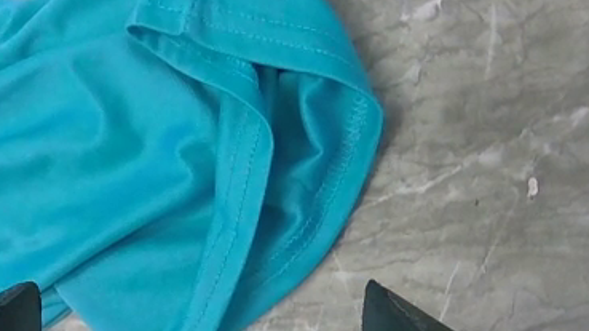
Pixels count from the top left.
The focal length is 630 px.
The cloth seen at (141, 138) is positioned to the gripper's left.
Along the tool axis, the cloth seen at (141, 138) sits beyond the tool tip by 0.134 meters.
